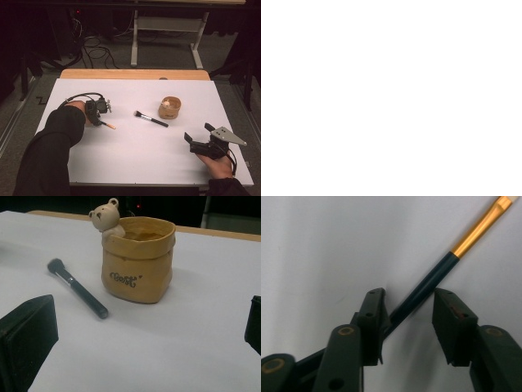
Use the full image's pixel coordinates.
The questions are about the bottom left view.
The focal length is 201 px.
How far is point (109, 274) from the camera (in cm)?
22.2
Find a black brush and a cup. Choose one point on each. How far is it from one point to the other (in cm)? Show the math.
Black brush: pixel (78, 291), depth: about 24.1 cm
Cup: pixel (138, 266), depth: about 19.8 cm
Offset across the image: about 7.5 cm
Depth offset = 24.1 - 19.8 = 4.3 cm
Distance = sqrt(offset across the image^2 + depth offset^2) = sqrt(7.5^2 + 4.3^2) = 8.6 cm
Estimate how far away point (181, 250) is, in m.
0.342
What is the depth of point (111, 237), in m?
0.195
